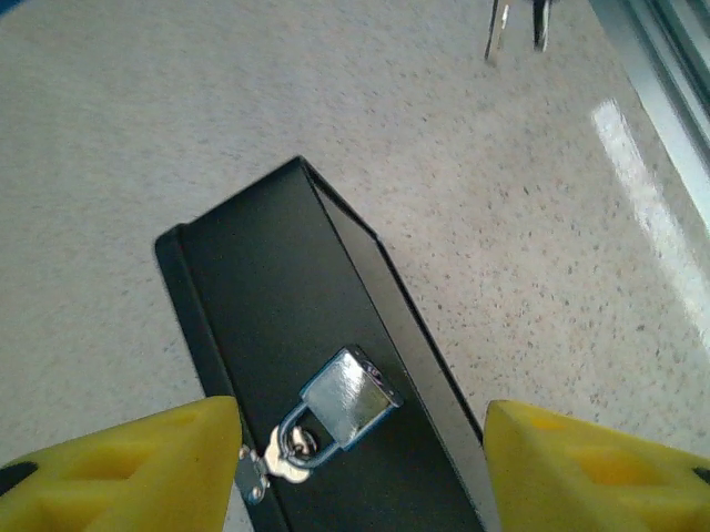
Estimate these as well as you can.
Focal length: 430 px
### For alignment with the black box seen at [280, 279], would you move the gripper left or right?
Left

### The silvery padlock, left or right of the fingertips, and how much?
0.4 cm to the left

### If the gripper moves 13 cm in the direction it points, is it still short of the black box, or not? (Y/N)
N

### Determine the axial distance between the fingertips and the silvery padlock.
5.0 cm

